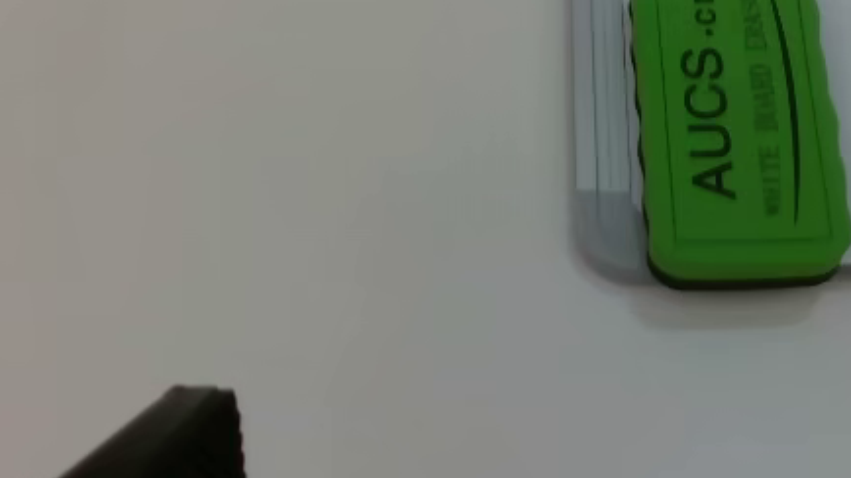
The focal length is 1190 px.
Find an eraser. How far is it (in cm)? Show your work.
Position in the image: (744, 192)
Edge pixels: (639, 124), (835, 109)
Size in pixels = sqrt((835 - 639)^2 + (124 - 109)^2) = 197 px
Actual size: about 5.9 cm
Distance from the camera = focal length * actual size / size in pixels = 1190 * 5.9 / 197 = 35.6 cm
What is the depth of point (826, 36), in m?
0.40
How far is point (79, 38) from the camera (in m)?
0.40
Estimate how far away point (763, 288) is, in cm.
35.9
